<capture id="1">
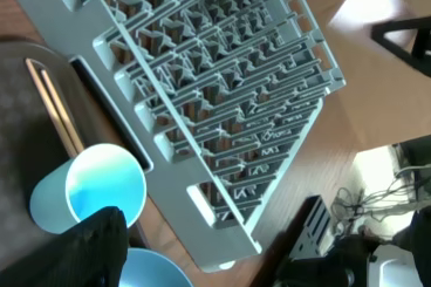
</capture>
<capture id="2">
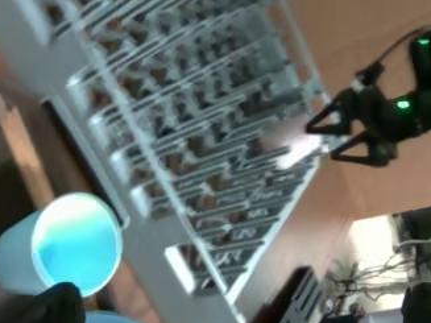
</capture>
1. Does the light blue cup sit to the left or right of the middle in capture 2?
left
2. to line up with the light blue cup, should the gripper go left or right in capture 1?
left
